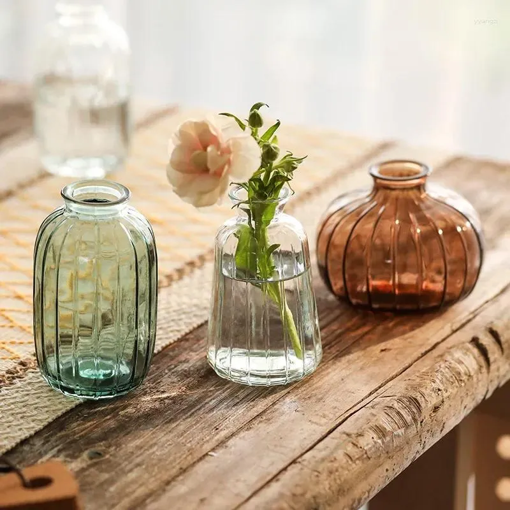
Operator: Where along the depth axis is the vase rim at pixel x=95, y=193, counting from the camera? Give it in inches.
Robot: Approximately 35.2 in.
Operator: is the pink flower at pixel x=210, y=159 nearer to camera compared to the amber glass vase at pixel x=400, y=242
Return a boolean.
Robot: True
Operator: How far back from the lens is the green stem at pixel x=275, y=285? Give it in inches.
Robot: Approximately 35.8 in.
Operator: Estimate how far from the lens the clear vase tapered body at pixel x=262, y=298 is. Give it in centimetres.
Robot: Approximately 91.1 cm.
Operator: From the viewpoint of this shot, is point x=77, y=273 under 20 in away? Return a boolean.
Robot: False
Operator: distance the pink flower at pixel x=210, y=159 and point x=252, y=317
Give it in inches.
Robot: Approximately 4.7 in.
